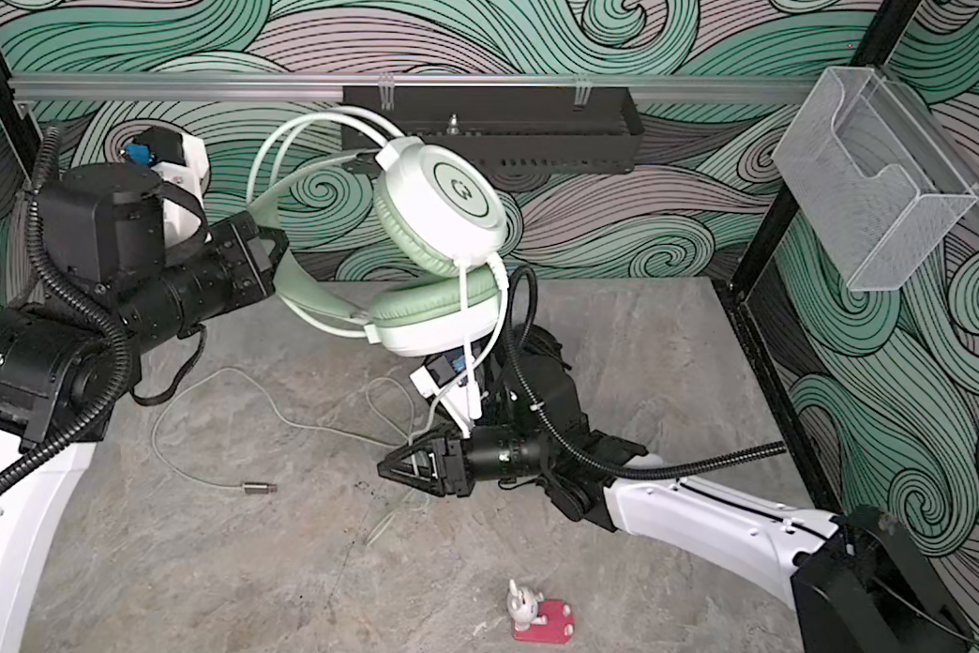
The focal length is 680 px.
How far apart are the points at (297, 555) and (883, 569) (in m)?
0.650
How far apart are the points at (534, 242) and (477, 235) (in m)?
0.792
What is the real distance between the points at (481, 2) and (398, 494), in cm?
68.4
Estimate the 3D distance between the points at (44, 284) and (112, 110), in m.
0.716
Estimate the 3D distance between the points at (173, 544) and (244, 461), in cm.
15.2
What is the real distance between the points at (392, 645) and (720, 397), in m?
0.652
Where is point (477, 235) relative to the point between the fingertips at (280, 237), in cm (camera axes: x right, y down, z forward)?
15.8, 1.9, -13.5
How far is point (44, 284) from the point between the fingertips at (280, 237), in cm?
22.9
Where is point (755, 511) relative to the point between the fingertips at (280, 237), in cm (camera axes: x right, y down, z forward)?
37.6, 22.2, -8.7
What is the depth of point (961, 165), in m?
0.793
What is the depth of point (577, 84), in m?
0.973
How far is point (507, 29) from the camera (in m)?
0.943
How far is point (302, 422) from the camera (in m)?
1.061
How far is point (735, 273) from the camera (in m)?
1.269
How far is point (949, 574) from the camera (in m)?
0.832
